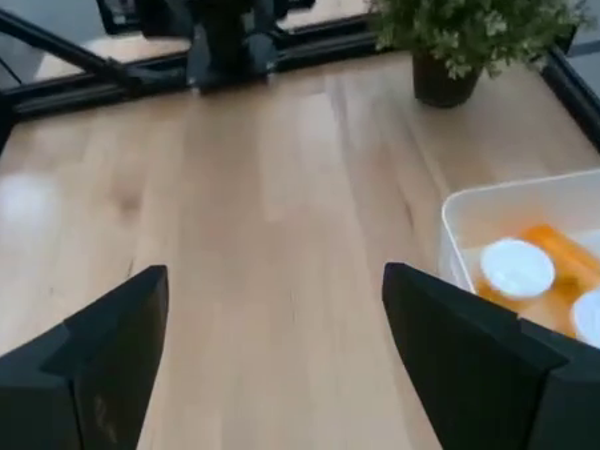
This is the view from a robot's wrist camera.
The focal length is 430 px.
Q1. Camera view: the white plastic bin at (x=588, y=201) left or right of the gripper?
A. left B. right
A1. B

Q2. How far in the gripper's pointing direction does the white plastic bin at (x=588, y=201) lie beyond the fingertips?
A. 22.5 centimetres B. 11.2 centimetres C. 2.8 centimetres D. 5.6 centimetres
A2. A

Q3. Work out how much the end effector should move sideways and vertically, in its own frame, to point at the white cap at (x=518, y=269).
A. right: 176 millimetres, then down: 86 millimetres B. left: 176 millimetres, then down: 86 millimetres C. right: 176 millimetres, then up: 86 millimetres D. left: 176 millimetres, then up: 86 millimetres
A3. A

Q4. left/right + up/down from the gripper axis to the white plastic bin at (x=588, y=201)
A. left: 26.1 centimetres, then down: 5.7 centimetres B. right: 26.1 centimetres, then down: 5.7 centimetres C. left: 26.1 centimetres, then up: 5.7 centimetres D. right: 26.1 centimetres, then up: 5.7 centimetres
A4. B

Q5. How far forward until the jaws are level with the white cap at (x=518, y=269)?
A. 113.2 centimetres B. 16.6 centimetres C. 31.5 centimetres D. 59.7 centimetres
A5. B

